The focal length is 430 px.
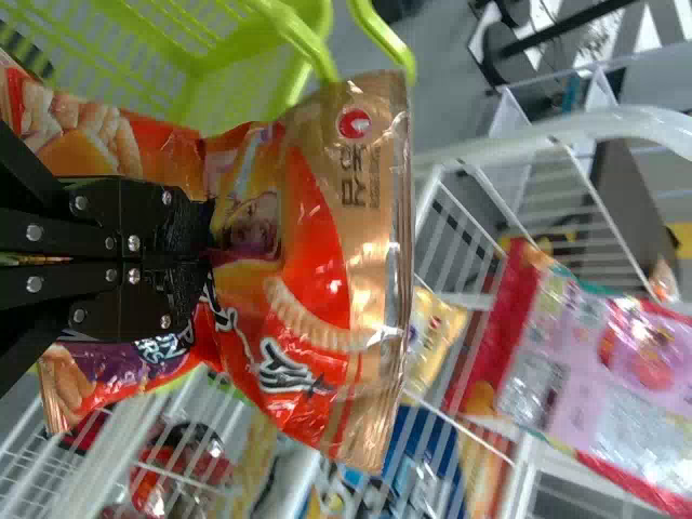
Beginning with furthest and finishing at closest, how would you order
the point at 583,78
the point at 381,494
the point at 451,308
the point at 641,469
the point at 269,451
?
the point at 583,78, the point at 451,308, the point at 269,451, the point at 381,494, the point at 641,469

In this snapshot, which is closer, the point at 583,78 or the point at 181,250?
the point at 181,250

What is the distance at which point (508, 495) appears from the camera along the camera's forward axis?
40.9 cm

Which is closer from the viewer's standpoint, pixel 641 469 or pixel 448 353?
pixel 641 469

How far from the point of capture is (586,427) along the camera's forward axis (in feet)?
1.099

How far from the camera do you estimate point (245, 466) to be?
0.497 meters

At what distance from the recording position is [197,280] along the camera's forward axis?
0.524ft

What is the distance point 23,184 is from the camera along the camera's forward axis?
0.096 metres

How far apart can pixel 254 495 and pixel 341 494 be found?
10.5cm

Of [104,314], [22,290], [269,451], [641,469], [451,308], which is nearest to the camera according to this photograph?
[22,290]

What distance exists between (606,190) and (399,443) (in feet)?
3.127

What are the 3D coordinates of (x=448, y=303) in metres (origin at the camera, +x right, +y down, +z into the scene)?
(0.136, 0.065, 0.596)

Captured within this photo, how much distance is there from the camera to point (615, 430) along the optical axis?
33.3cm

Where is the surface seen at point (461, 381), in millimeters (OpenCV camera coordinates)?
(98, 110, 377)

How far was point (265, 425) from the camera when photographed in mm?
515

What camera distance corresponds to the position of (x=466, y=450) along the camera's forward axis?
411mm

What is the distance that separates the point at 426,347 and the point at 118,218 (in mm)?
479

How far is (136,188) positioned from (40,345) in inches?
2.03

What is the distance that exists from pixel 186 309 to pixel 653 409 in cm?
36.6

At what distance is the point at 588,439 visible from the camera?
33.3 cm

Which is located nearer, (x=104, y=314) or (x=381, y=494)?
(x=104, y=314)

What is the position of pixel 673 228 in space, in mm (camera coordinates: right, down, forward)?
(1137, -100, 1489)

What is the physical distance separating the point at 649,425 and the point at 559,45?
7.168 ft
